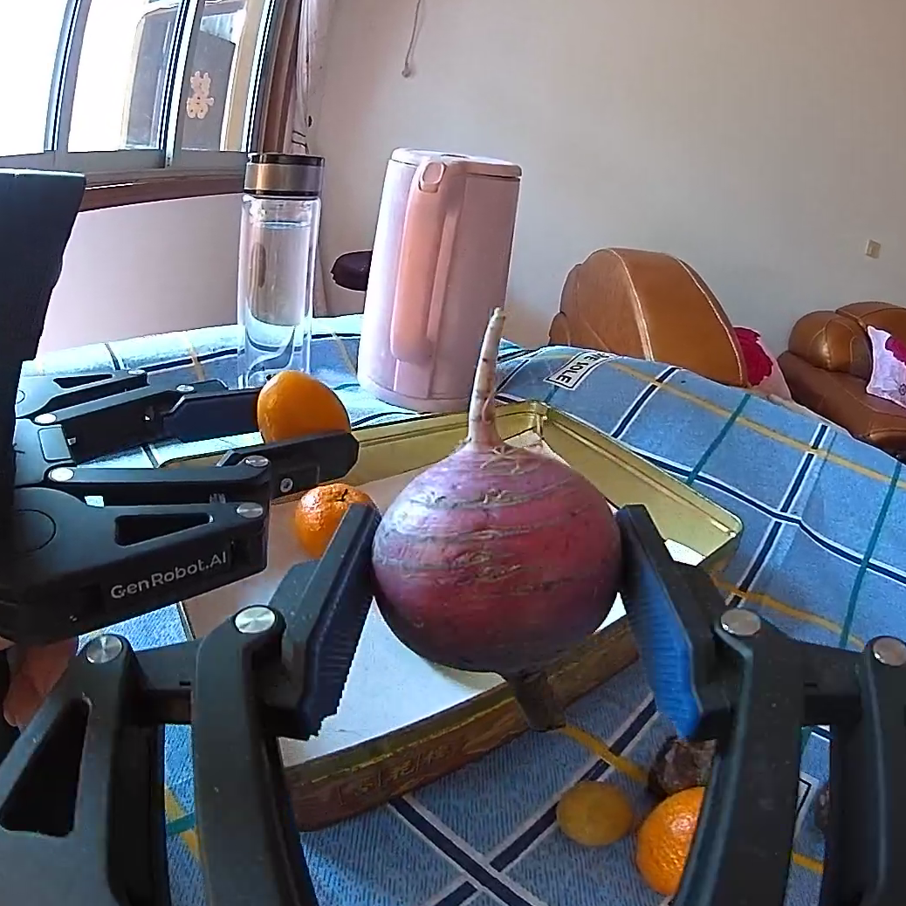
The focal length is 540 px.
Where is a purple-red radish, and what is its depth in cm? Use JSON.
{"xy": [498, 554], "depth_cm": 8.8}
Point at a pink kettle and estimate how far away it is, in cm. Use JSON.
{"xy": [441, 258], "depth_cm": 40.1}
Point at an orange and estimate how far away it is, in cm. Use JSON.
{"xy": [295, 404], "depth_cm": 19.0}
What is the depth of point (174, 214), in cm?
141.1
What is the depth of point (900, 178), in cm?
213.7
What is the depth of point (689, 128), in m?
2.23
